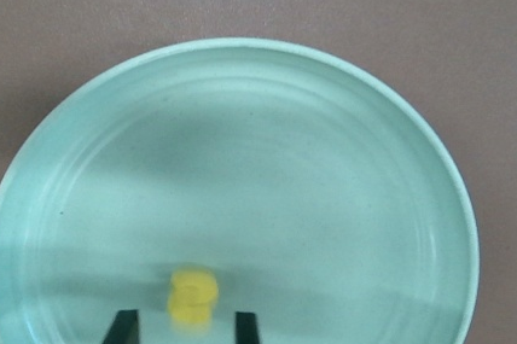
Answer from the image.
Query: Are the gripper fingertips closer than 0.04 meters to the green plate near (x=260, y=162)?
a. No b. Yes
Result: a
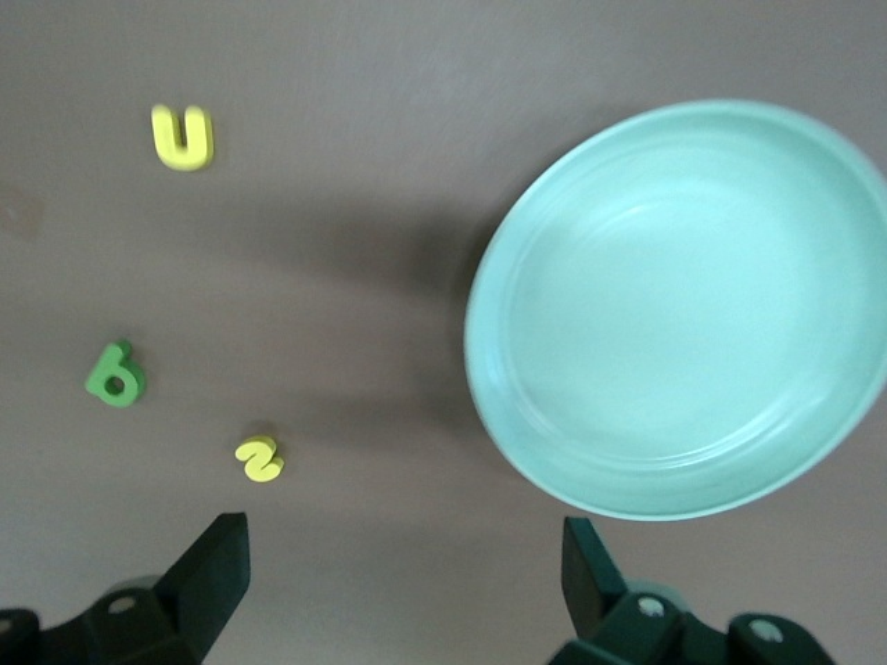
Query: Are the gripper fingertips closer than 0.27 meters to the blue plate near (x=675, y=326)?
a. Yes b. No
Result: a
